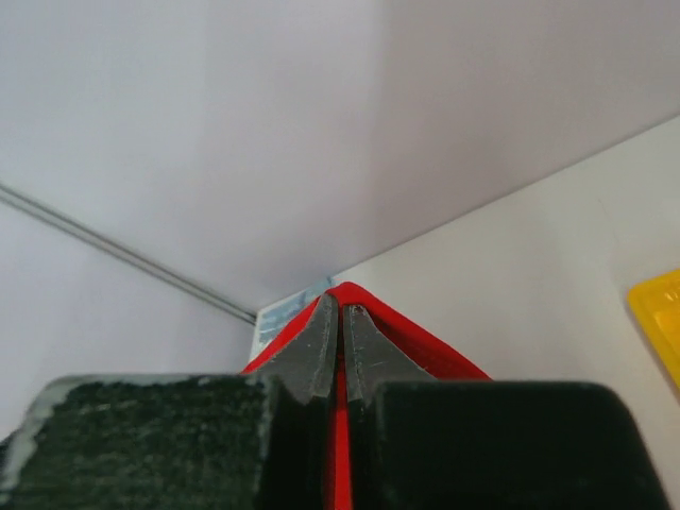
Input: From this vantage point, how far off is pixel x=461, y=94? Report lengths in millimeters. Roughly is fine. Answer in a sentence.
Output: Its depth is about 623 mm.
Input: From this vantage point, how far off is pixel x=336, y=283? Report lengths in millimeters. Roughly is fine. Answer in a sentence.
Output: Its depth is about 1009 mm.
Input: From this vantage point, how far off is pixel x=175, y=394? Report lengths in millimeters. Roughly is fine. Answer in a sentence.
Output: Its depth is about 33 mm.
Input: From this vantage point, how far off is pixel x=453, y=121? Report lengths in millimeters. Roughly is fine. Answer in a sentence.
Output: Its depth is about 660 mm.
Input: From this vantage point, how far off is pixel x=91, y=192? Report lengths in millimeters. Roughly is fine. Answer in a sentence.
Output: Its depth is about 807 mm.
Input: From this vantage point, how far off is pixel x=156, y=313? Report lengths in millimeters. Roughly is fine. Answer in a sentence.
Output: Its depth is about 1000 mm.
